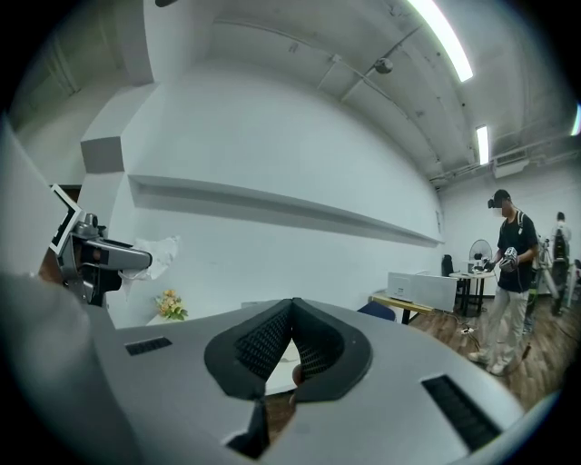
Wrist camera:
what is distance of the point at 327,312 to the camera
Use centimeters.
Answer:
approx. 8.3 centimeters
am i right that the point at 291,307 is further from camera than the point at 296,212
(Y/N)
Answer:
N
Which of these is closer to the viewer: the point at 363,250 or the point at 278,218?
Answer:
the point at 278,218
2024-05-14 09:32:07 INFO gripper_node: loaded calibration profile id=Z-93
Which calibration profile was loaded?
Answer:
The loaded calibration profile was Z-93.
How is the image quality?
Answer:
It is a slightly soft fisheye image with dark corners and bright ceiling lights.
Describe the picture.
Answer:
A wide-angle view past a dark gripper shows a white-walled room with flowers, another robotic gripper on the left, and a person in a headset standing on the right.
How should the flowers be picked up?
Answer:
Grip them gently and low down, so the petals aren't crushed.
